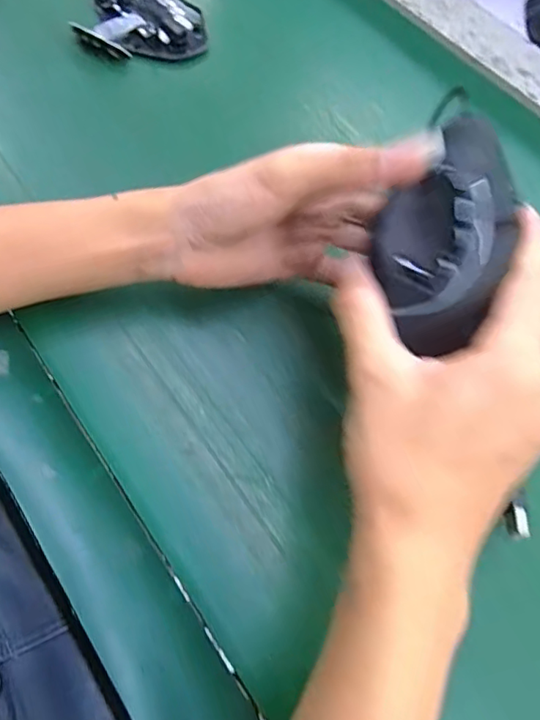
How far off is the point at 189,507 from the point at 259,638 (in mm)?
68

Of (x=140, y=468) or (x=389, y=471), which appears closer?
(x=389, y=471)

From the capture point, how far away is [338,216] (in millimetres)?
311

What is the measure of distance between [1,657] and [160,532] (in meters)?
0.19

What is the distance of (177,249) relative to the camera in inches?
10.88

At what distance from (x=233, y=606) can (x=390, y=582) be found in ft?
0.34

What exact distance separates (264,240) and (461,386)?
12.7cm

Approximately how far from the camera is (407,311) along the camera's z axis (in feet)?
0.82

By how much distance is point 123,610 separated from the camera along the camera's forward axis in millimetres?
275

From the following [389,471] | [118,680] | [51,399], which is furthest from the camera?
[51,399]

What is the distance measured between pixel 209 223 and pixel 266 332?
9.7cm

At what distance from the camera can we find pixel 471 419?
0.23 meters

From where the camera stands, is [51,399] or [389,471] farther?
[51,399]

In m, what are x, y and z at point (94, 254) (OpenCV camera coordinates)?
(-0.096, -0.057, 0.268)

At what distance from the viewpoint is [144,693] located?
0.27 metres

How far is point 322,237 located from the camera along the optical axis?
32.0cm

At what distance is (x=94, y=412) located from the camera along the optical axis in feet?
0.99

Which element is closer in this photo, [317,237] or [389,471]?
[389,471]

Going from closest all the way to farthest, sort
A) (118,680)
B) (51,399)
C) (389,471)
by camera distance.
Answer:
(389,471) → (118,680) → (51,399)

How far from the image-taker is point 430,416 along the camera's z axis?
0.23 meters

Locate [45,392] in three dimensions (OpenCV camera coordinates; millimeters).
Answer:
(-134, 19, 298)

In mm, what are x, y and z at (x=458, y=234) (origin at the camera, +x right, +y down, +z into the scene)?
(71, -54, 243)

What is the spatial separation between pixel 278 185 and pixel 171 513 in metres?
0.18
